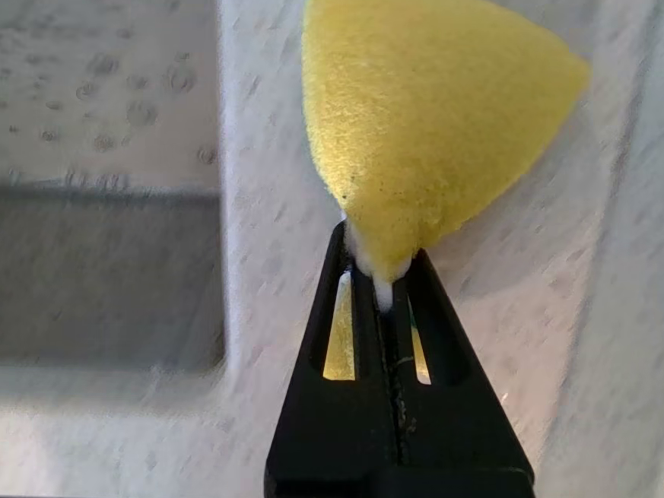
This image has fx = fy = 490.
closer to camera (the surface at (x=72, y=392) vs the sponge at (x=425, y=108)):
the sponge at (x=425, y=108)
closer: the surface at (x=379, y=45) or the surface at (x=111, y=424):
the surface at (x=379, y=45)
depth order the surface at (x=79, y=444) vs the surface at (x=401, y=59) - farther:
the surface at (x=79, y=444)
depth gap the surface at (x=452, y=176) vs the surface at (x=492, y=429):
3.6 centimeters
